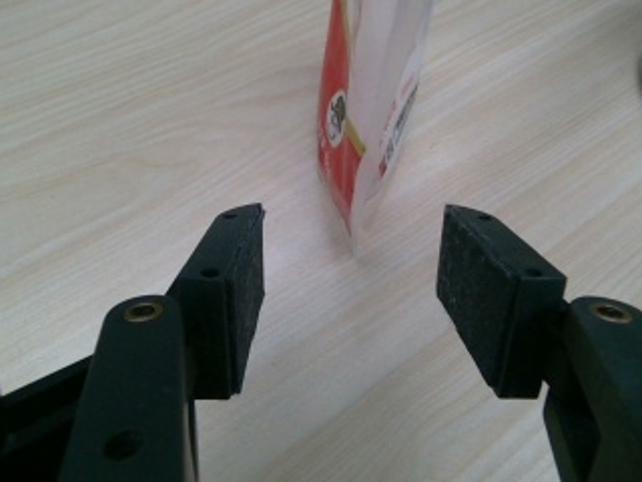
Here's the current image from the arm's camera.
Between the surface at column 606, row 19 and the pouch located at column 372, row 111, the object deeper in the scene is the surface at column 606, row 19.
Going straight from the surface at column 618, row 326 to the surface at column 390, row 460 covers 3.9 inches.
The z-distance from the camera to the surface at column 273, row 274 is 6.9 inches.
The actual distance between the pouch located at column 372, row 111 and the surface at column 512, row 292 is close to 2.6 inches.
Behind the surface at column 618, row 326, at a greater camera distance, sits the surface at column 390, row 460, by 3.0 inches.
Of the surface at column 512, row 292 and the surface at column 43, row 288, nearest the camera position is the surface at column 512, row 292.
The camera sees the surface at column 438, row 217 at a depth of 7.6 inches.
